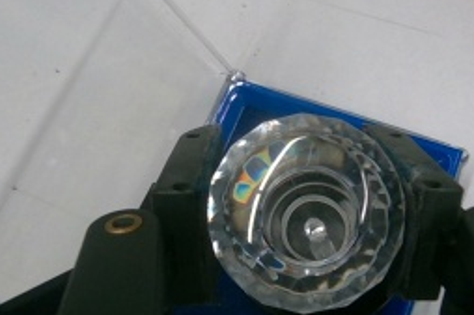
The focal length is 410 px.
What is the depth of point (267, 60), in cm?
16.5
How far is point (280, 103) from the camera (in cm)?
14.2
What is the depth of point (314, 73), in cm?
16.1
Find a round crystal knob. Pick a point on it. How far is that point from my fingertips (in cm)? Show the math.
Where the fingertips would meet: pixel (289, 167), depth ≈ 10.8 cm
Round crystal knob: pixel (306, 198), depth ≈ 8.8 cm
Forward = object depth − fingertip depth = 8.8 − 10.8 = -2.0 cm
Right of the fingertips ≈ 0.3 cm
Down from the fingertips ≈ 0.8 cm
Total distance = √(forward² + right² + down²) = √((-2.0)² + 0.3² + 0.8²) = 2.2 cm
